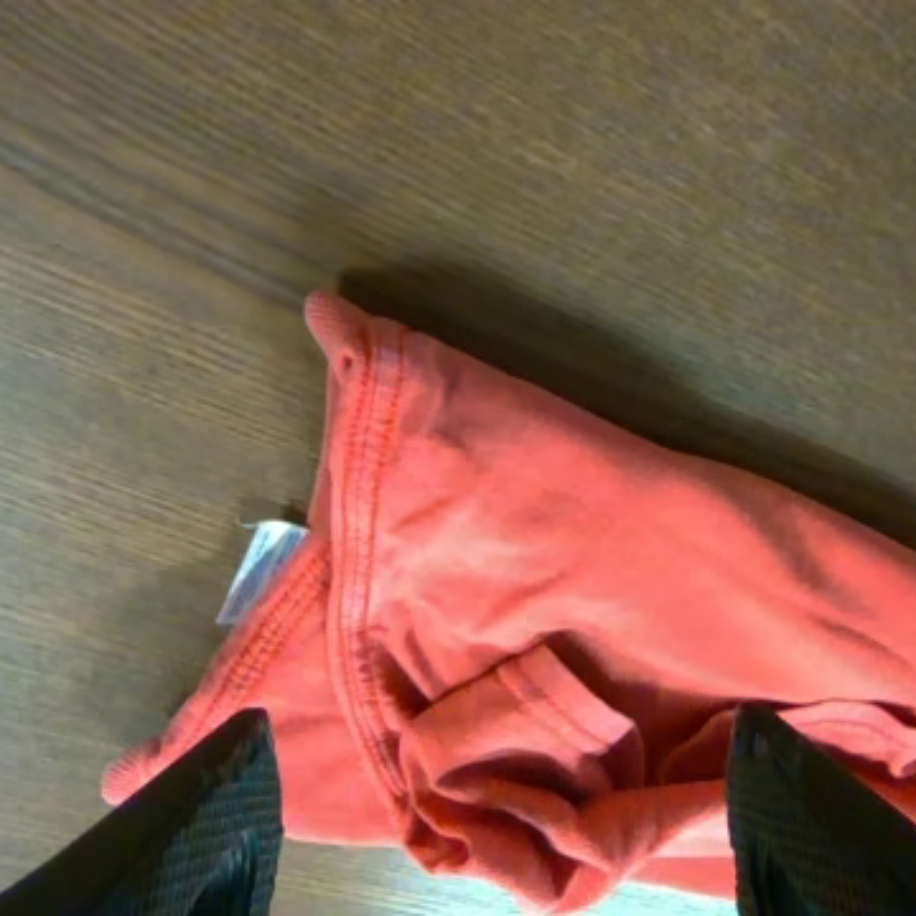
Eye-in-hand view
Please say whether the small white label at (278, 538) appears left or right of the red cloth at (553, 586) in the photo.
=> left
If the gripper travels 5 centimeters the way it's pointing, do its fingertips pass the point level with the red cloth at (553, 586)?
=> No.
